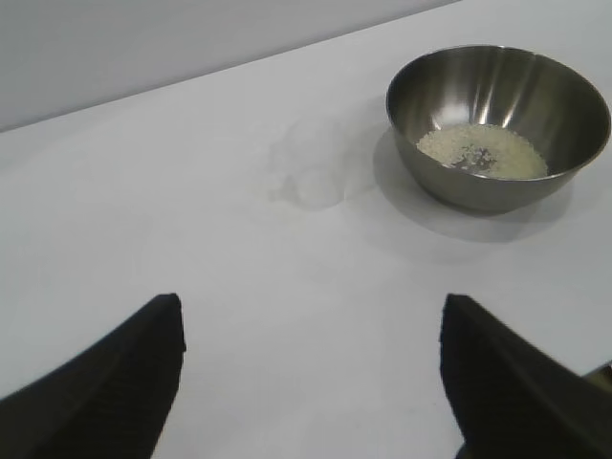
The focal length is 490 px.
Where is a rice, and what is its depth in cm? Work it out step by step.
Location: (488, 150)
Edge pixels: (425, 135), (545, 163)
Size in the image = √((545 − 425)² + (163 − 135)²) = 123 px
Actual size ≈ 13.3 cm
Depth = focal length × actual size / size in the image = 490 × 13.3 / 123 = 53.0 cm
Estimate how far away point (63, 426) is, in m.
0.07
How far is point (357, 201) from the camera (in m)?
0.53
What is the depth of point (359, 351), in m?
0.42
